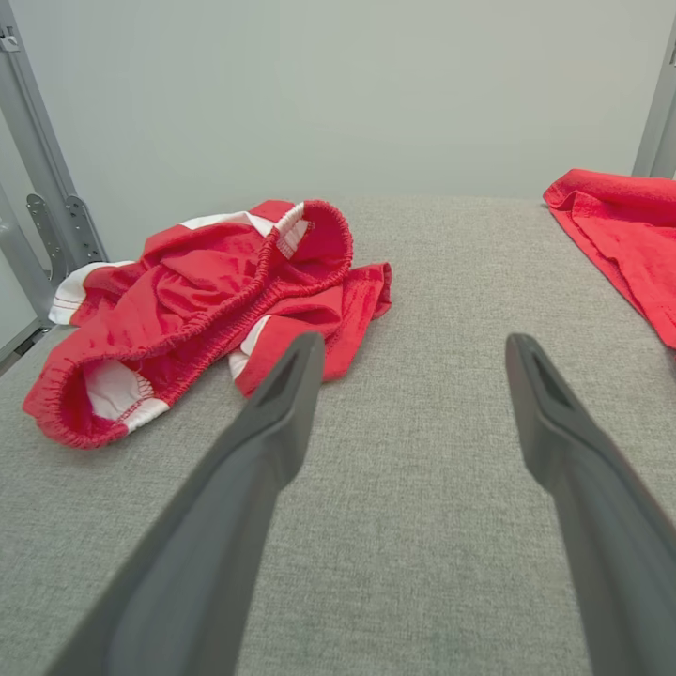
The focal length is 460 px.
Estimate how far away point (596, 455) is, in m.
0.07
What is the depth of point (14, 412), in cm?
24.1
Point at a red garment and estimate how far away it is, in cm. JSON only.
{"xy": [243, 275], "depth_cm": 27.4}
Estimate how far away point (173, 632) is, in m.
0.05
